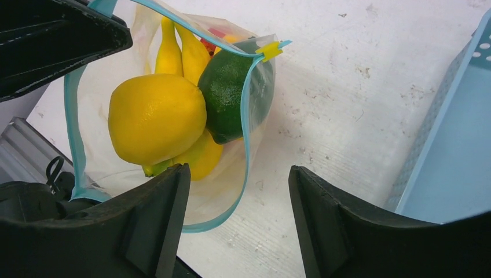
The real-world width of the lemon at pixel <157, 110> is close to 68 mm.
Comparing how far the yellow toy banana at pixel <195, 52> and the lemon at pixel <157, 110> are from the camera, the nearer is the lemon.
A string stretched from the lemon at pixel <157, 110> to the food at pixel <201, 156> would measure 79 mm.
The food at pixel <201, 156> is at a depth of 232 mm.
